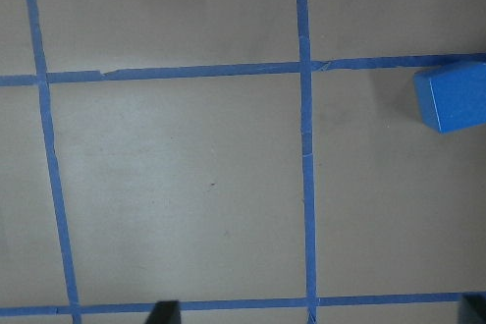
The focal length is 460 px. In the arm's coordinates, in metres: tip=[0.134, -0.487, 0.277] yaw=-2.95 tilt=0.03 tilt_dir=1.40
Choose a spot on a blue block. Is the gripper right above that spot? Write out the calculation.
Blue block: pixel (454, 93)
Where the gripper would land: (298, 163)
Gap right in the picture: about 0.126 m
Gap up in the picture: about 0.065 m
Picture right, in the arm's axes = (cos(yaw), sin(yaw)) = (cos(-2.95), sin(-2.95)) = (-0.982, -0.190)
Picture up, in the arm's axes = (-sin(yaw), cos(yaw)) = (0.190, -0.982)
Move = gap right * picture right + gap up * picture up = 0.126 * (-0.982, -0.190) + 0.065 * (0.190, -0.982) = (-0.111, -0.088) m
New position = tip + move = (0.134, -0.487) + (-0.111, -0.088) = (0.023, -0.575) m
Distance to move = sqrt((-0.111)^2 + (-0.088)^2) = 0.142 m
Lined up (within 0.02 m)? 0.142 >= 0.02, so no
